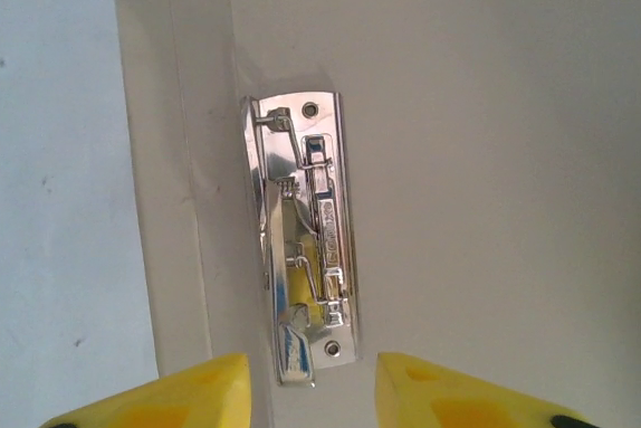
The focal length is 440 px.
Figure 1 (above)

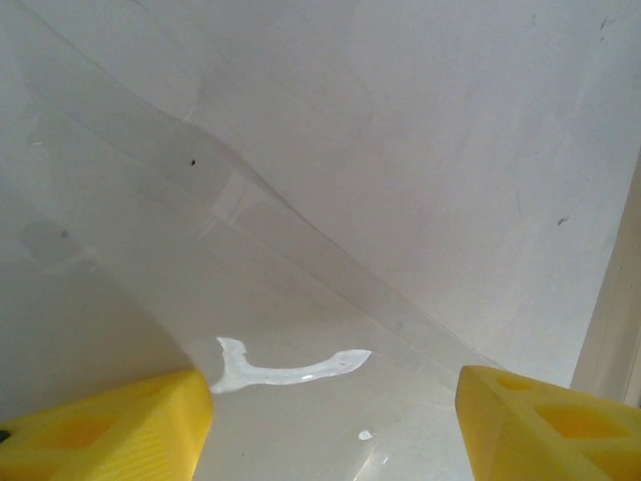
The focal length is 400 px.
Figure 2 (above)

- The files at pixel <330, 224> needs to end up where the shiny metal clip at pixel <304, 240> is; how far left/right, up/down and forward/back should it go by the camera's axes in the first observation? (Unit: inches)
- Left by 0.4 inches, down by 0.2 inches and back by 0.0 inches
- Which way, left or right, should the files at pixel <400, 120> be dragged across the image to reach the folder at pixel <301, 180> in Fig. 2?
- Left
